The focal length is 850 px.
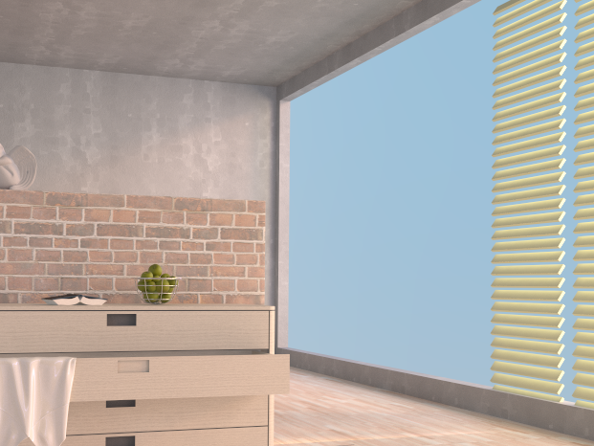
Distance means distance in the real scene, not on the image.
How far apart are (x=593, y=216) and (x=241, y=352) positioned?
1811 mm

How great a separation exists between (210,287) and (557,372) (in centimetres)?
181

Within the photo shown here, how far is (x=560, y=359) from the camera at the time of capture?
4.18 meters

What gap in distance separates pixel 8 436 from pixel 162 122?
496 centimetres

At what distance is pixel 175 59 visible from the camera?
22.2ft

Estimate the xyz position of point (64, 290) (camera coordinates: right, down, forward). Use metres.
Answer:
(-0.93, 0.27, 3.33)

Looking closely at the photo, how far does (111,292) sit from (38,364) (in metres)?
0.79

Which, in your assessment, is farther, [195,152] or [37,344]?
[195,152]

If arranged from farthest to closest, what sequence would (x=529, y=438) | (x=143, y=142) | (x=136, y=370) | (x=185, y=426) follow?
(x=143, y=142) → (x=529, y=438) → (x=185, y=426) → (x=136, y=370)

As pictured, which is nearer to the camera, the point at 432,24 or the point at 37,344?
the point at 37,344

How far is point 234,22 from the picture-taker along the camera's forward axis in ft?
19.2

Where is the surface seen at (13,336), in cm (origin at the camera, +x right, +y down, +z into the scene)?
(-96, 38, 281)

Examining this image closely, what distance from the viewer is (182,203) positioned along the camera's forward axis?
11.6ft

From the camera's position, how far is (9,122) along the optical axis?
6788 mm

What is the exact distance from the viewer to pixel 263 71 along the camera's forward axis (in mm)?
7158

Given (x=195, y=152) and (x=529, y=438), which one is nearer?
(x=529, y=438)

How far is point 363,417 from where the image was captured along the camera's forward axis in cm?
443

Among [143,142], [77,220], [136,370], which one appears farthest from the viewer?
[143,142]

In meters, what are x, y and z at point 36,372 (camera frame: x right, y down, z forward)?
(-0.83, 0.47, 2.62)

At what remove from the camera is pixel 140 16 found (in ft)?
18.7

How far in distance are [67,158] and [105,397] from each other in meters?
4.56

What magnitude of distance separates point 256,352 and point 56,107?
4.38 meters

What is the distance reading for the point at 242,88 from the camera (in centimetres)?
759
